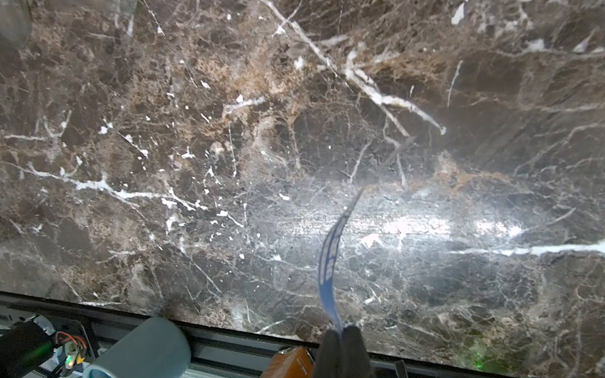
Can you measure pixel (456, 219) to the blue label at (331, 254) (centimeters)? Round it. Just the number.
10

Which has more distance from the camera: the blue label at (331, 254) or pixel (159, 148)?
pixel (159, 148)

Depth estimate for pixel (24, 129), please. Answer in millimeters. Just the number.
394

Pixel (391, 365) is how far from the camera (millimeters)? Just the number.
254

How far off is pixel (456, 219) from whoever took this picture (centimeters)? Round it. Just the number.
20

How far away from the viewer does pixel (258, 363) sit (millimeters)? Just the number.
331

